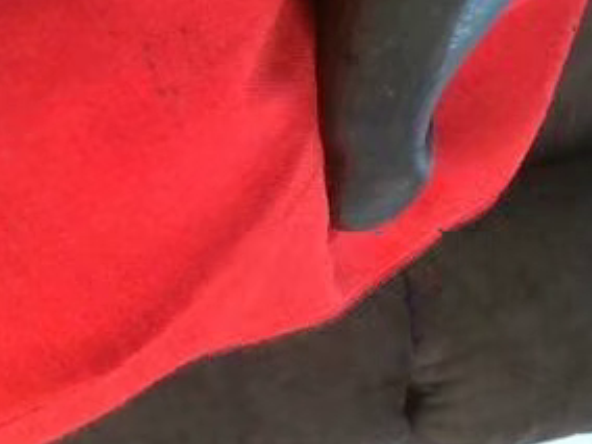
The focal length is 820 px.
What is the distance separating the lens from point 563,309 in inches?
24.89

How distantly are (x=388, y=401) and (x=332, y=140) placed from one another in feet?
1.910

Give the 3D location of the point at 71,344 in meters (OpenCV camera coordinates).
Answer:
(-0.018, 0.010, 0.066)

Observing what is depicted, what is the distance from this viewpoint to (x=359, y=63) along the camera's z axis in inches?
2.48

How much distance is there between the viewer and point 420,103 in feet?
0.223

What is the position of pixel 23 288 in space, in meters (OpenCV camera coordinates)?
(-0.021, 0.005, 0.061)

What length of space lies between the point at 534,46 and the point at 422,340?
538 mm

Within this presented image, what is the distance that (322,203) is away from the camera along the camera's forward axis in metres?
0.084

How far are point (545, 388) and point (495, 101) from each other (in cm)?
57.6

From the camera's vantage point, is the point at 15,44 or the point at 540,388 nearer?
the point at 15,44

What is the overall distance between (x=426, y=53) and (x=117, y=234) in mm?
27

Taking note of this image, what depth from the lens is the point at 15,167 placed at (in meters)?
0.056

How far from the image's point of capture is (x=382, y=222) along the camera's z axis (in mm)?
94

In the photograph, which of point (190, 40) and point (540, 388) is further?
point (540, 388)

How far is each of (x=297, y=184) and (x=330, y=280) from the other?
2.4 centimetres

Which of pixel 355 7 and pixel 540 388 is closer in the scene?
pixel 355 7

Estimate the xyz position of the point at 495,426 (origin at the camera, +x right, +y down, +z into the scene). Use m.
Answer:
(0.148, 0.154, 0.651)

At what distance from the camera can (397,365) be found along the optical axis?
630 mm

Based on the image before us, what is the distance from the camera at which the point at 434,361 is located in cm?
63.1

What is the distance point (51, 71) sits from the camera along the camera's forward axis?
0.053 m
